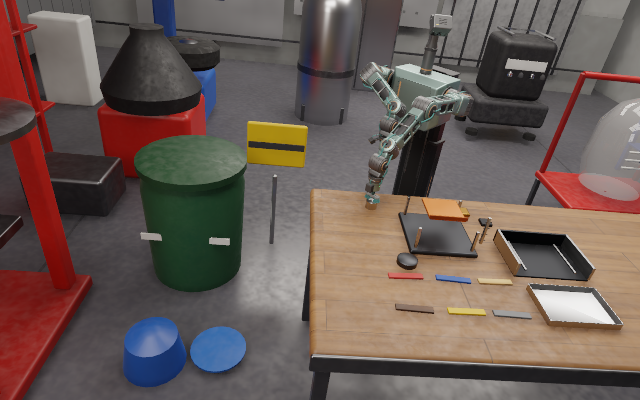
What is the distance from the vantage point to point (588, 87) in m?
7.241

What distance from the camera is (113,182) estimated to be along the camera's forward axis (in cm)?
311.6

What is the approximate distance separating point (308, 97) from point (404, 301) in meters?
3.683

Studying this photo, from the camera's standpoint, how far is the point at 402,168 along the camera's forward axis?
271.3cm

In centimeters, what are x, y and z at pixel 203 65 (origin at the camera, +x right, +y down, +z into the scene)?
(-111.0, -128.2, 409.7)

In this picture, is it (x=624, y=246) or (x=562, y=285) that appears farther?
(x=624, y=246)

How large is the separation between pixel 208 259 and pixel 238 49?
5.181m

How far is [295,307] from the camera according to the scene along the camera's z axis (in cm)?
254.0

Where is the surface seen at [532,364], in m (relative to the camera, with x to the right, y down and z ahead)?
(0.648, 0.501, 1.311)

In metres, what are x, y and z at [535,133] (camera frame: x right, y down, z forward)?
(2.729, -0.842, 5.446)

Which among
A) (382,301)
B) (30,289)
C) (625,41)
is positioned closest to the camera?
(382,301)

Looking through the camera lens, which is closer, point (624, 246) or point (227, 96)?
point (624, 246)

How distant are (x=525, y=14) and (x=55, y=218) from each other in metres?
6.813

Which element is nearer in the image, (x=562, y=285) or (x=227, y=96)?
(x=562, y=285)

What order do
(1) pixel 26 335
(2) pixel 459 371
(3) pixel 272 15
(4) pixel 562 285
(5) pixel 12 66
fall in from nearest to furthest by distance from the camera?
(2) pixel 459 371 < (4) pixel 562 285 < (5) pixel 12 66 < (1) pixel 26 335 < (3) pixel 272 15

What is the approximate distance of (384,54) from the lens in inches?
231.84

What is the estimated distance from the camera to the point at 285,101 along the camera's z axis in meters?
5.491

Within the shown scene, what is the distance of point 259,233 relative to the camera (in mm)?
3107

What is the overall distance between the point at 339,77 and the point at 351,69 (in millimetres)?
200

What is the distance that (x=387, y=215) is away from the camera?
1.921 meters

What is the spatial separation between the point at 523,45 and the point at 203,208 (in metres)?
3.895

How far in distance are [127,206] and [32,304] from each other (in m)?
1.085

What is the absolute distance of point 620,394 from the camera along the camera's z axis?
2259mm
